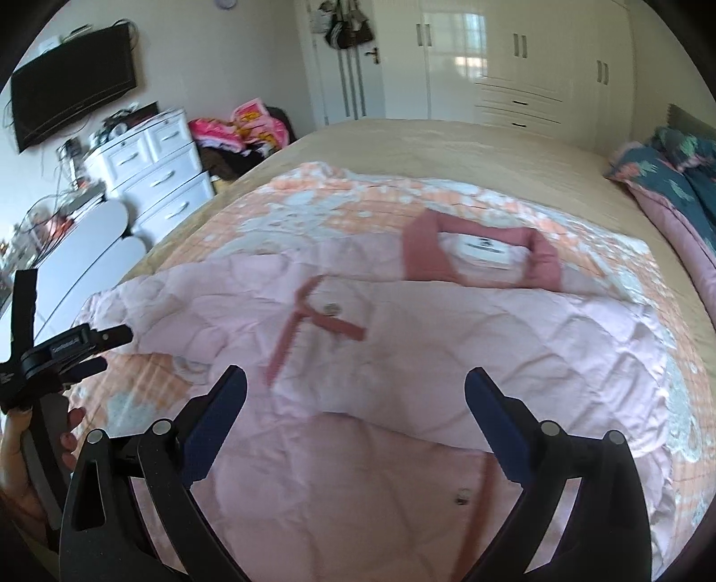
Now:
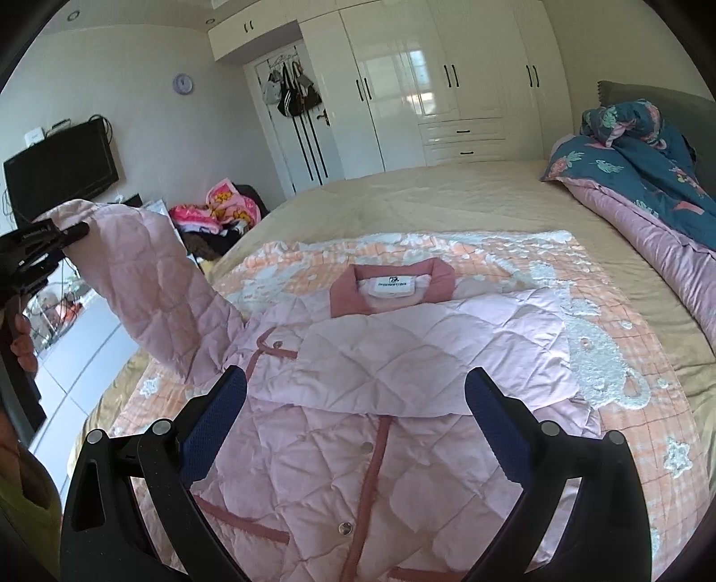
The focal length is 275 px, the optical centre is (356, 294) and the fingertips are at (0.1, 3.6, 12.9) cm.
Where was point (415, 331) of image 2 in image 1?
[536, 329]
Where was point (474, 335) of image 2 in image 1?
[602, 352]
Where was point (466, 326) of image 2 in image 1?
[595, 337]
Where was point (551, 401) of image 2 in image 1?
[654, 447]
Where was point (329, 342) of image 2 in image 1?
[419, 323]
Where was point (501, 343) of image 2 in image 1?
[627, 368]
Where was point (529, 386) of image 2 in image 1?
[645, 428]
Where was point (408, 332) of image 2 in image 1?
[530, 329]
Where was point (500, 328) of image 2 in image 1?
[623, 348]
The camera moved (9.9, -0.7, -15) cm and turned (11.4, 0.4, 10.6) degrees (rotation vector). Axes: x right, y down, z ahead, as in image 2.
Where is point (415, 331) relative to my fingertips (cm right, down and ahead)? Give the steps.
In image 1: (536, 329)
Lens distortion: too large to triangulate
Depth ≈ 35.7 cm
Right of the camera ≈ 7.8 cm
Down from the camera ≈ 5.0 cm
From the fingertips = (right, down, depth) − fingertips = (7.8, 5.0, 35.7) − (0.1, 3.6, 12.9) = (7.7, 1.4, 22.8) cm
Between the fingers? no
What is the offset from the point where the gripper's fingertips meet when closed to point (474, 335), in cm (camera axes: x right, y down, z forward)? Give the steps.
In image 1: (602, 352)
Lens distortion: too large to triangulate
Depth ≈ 32.5 cm
Right of the camera ≈ 15.0 cm
Down from the camera ≈ 5.3 cm
From the fingertips = (right, down, depth) − fingertips = (15.0, 5.3, 32.5) − (0.1, 3.6, 12.9) = (14.9, 1.7, 19.6) cm
Between the fingers? no
